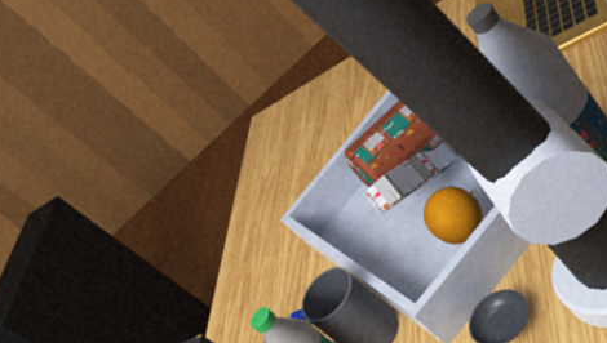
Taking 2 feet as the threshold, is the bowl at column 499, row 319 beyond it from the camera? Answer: Yes
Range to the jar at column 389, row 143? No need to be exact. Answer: Roughly 4 feet from the viewpoint.
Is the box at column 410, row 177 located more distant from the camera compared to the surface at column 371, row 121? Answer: No
